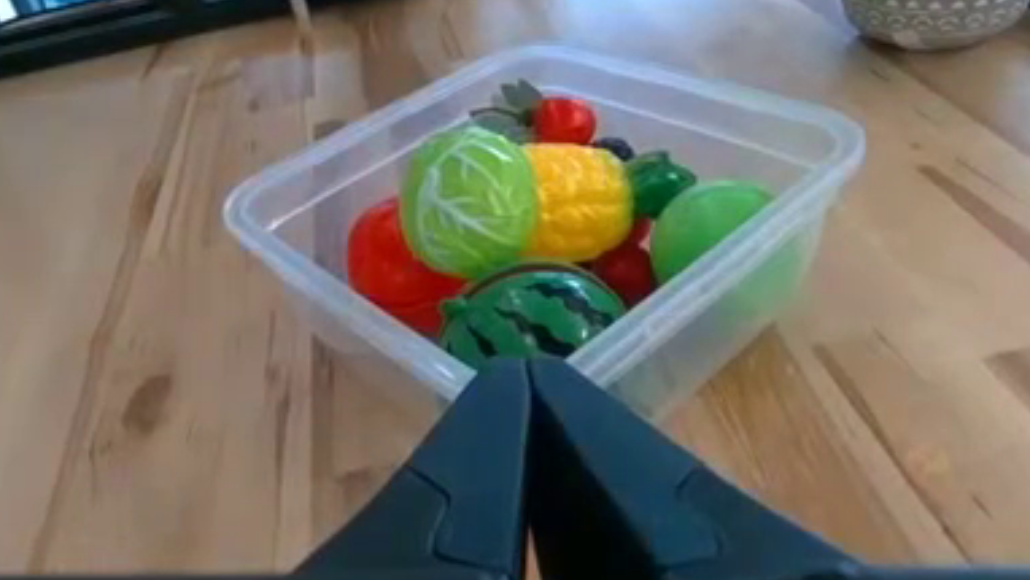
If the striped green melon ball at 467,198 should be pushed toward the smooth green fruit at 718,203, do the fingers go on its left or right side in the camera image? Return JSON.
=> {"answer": "left"}
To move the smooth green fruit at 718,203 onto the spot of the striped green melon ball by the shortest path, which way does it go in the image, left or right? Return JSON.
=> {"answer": "left"}
